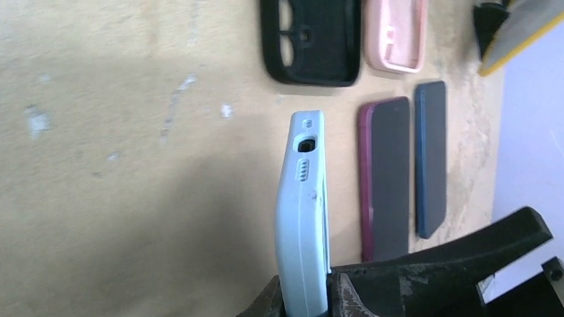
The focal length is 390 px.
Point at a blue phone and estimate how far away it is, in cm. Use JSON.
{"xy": [429, 91], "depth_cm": 34.3}
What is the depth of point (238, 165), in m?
0.174
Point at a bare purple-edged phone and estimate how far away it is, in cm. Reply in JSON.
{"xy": [384, 115], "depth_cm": 26.8}
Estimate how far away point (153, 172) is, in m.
0.140
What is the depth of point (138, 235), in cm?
13.8
